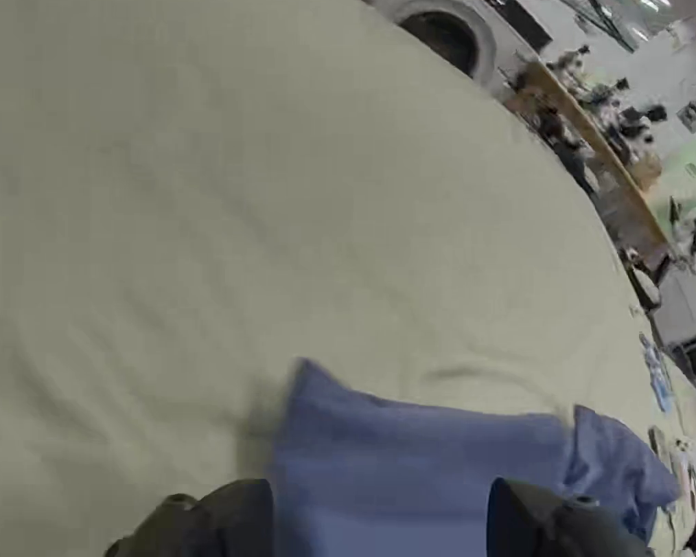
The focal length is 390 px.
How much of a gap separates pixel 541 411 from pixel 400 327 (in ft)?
0.58

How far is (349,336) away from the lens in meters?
0.23

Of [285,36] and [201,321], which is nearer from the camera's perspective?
[201,321]

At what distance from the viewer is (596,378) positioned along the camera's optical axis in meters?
0.44

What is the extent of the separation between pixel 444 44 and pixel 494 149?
871 mm

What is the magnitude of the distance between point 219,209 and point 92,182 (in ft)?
0.25

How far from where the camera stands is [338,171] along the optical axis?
0.31 metres

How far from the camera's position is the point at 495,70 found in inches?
50.78

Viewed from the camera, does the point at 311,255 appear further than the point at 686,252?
No

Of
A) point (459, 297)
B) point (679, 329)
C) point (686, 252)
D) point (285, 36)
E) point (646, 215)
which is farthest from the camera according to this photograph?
point (679, 329)

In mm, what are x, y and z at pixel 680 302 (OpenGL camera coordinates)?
(4055, -212, -3627)

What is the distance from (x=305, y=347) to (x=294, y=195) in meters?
0.11

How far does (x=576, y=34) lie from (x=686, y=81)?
7.076ft

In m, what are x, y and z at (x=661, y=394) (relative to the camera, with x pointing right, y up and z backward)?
(0.710, -0.252, -0.669)

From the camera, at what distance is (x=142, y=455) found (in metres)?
0.13

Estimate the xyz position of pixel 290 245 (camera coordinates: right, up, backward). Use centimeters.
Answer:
(-3.6, 2.0, -23.8)

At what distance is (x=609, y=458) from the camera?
0.944ft

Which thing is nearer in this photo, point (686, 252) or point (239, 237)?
point (239, 237)

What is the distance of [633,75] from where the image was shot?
4691mm

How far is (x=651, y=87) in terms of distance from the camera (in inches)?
178.74

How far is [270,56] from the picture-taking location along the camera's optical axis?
1.145ft

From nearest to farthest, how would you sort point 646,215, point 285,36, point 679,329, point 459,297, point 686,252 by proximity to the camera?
point 459,297, point 285,36, point 646,215, point 686,252, point 679,329

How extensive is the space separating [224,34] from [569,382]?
1.689 feet
